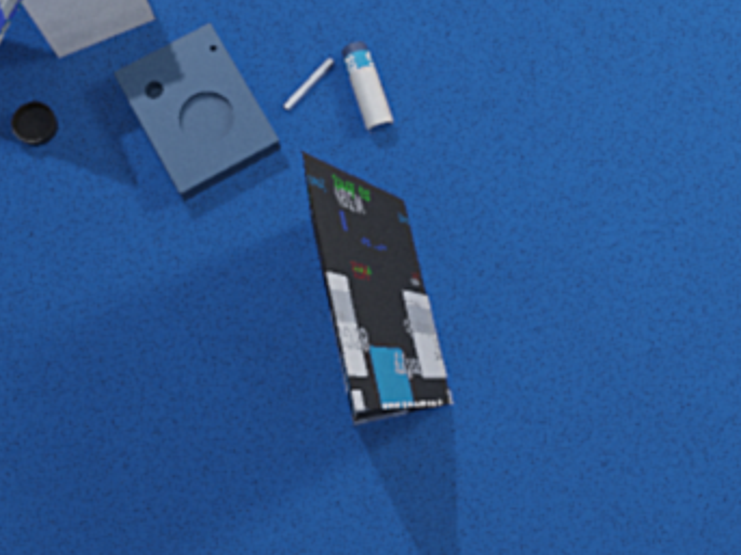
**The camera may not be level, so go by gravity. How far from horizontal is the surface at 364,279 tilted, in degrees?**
67 deg

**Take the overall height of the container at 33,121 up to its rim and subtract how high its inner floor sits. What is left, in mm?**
10 mm

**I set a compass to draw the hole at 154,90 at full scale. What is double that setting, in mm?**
15 mm

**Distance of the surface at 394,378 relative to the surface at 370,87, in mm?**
244 mm

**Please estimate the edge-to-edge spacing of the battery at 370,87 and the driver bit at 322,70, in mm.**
9 mm

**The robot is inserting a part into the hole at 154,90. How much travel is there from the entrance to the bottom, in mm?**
15 mm

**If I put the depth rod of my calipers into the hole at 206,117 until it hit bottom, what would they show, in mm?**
6 mm

